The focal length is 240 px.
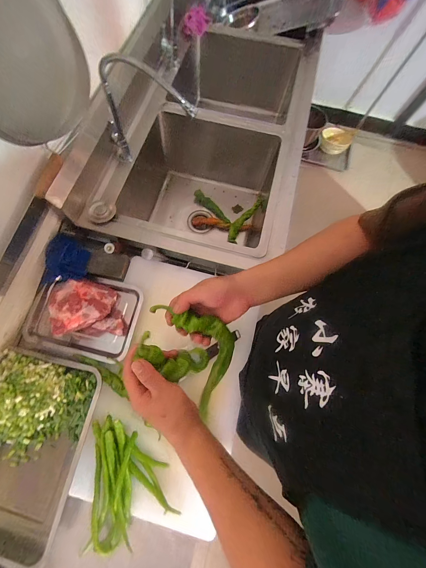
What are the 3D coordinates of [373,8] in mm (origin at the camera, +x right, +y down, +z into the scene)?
(887, -1531, 1358)

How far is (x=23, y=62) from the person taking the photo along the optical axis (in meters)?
0.519

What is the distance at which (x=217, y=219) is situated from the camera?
1007mm

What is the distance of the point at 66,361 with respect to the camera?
1.876 feet

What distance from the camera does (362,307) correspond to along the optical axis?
0.409 meters

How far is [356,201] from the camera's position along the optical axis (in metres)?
2.075

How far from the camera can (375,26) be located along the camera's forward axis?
1.227 m

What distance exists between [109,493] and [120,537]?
107mm

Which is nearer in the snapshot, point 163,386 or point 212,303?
point 163,386

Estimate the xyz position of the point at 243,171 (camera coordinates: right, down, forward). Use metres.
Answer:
(0.130, -0.502, 1.064)

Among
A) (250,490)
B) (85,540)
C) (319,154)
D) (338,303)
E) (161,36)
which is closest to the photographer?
(250,490)

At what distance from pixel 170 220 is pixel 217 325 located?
29.33 inches

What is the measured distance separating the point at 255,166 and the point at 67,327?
915 millimetres

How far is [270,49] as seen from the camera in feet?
3.319

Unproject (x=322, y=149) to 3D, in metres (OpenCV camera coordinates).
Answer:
(0.796, -0.987, 1.781)

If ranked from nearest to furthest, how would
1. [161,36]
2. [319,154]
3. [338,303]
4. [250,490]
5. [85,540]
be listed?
[250,490] < [338,303] < [85,540] < [161,36] < [319,154]

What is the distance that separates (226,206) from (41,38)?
2.523ft

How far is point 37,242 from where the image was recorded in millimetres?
637

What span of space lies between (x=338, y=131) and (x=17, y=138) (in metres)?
2.205

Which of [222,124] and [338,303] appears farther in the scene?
[222,124]

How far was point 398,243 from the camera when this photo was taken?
36.9cm

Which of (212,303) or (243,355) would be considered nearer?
(212,303)

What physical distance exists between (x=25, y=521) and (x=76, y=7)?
53.20 inches
